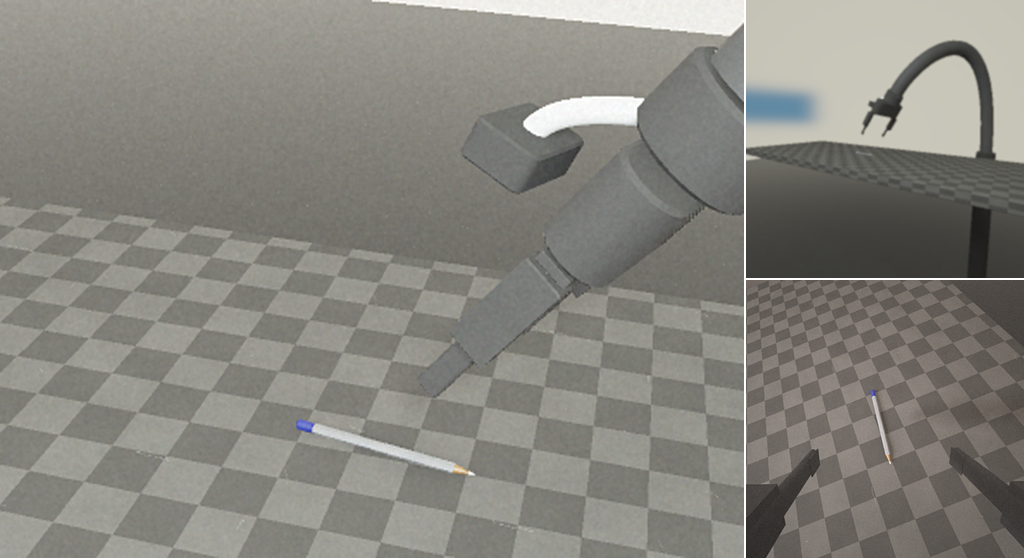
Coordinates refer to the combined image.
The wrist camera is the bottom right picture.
Query: Range to the pencil? (Unit: cm)
Result: 21.1
